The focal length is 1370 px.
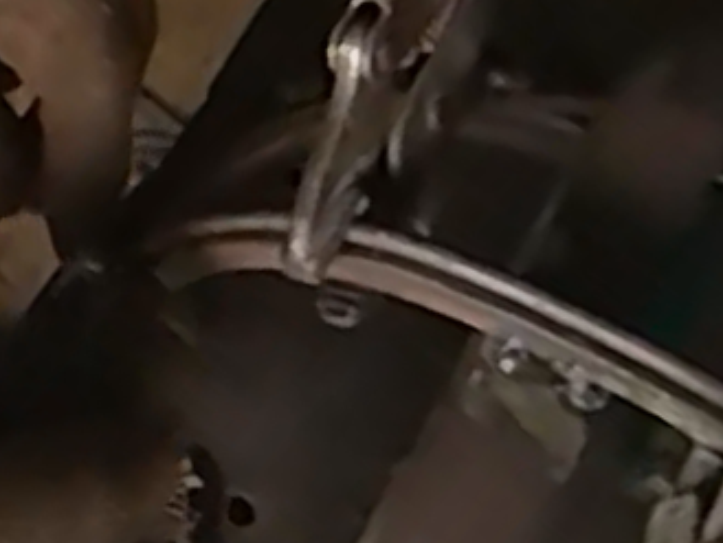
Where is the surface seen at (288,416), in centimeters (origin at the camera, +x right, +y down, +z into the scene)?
(-2.1, 3.9, 38.2)

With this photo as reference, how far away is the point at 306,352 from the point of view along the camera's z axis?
0.39 meters

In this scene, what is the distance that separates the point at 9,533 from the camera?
260 mm

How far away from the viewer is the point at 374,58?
29.4 cm

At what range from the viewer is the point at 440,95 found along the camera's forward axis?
0.32 m

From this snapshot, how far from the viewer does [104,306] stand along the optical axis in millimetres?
369

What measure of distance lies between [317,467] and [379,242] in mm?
102

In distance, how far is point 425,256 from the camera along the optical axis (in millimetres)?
294

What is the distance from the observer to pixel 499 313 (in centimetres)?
29.3

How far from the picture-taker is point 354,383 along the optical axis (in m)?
0.39

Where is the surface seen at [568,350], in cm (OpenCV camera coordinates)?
(4.0, 1.5, 29.1)

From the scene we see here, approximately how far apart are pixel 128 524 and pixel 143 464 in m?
0.01

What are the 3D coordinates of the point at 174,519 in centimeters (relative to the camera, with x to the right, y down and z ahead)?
(-4.0, 5.3, 29.3)

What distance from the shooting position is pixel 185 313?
1.232 feet
